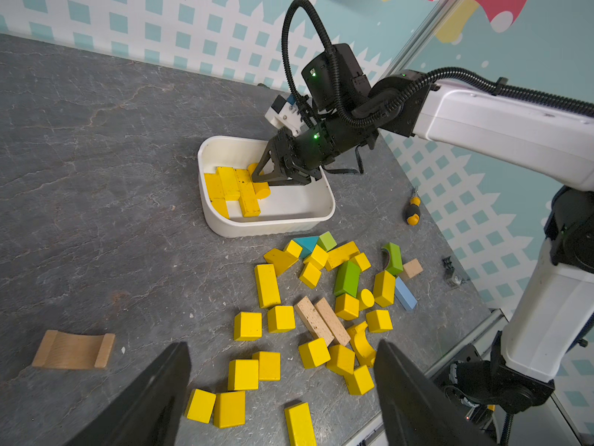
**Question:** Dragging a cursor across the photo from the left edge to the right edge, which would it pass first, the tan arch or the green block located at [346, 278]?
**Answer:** the tan arch

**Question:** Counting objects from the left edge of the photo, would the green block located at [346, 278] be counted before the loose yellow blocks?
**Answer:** no

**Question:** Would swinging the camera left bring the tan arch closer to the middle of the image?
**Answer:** yes

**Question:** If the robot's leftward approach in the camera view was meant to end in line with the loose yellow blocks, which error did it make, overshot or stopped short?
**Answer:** stopped short

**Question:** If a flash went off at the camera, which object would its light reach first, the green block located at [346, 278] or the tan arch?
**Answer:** the tan arch

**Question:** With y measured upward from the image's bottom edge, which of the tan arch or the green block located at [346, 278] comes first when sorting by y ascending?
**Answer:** the tan arch

